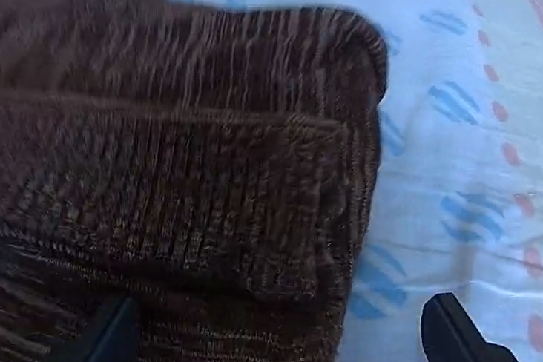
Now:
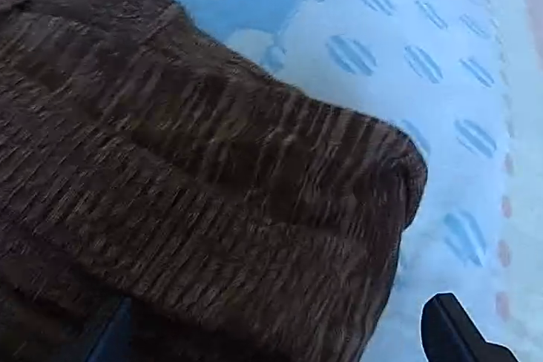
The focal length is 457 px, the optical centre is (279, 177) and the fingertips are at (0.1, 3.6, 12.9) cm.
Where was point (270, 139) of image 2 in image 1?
[236, 45]
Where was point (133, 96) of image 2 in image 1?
[117, 52]
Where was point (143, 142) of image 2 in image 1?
[129, 88]
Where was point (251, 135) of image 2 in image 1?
[220, 48]
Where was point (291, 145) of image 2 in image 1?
[254, 44]
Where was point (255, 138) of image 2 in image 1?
[224, 48]
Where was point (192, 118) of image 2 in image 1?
[170, 52]
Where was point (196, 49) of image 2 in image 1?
[162, 7]
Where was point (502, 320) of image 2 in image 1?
[513, 166]
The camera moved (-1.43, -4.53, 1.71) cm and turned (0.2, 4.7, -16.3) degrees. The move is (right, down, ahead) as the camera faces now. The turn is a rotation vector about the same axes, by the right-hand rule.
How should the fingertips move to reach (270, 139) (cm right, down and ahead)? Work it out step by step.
In image 1: (236, 45)
Lens distortion: small
With the camera's turn undone = (236, 45) rotated by (-0.2, -4.7, 16.3) degrees = (237, 34)
Shift in y = 34 - 139 = -105 px
Pixels from centre = 34 - 177 = -143 px
Depth = (focal length * move down - pixels from centre * move ahead) / shift = (457 * (-4.53) - (-143) * 1.71) / (-105) = (-2070.21 - (-244.53)) / (-105) = -1825.68 / (-105) = 17.4 cm
Right of the camera = (x - centre x) * depth / focal length = (270 - 279) * 17.4 / 457 = -0.3 cm
Down from the camera = (y - centre y) * depth / focal length = (139 - 177) * 17.4 / 457 = -1.4 cm
Offset = (right, down, depth) - fingertips = (-0.3, -1.4, 17.4) - (0.1, 3.6, 12.9) = (-0.4, -5.0, 4.5) cm
Between the fingers? no
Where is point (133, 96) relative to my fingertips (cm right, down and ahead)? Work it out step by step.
In image 1: (117, 52)
Lens distortion: too large to triangulate
Estimated depth ~ 16.4 cm
Right of the camera ~ -5.5 cm
Down from the camera ~ -3.0 cm
Offset = (right, down, depth) - fingertips = (-5.5, -3.0, 16.4) - (0.1, 3.6, 12.9) = (-5.6, -6.6, 3.5) cm
Between the fingers? no
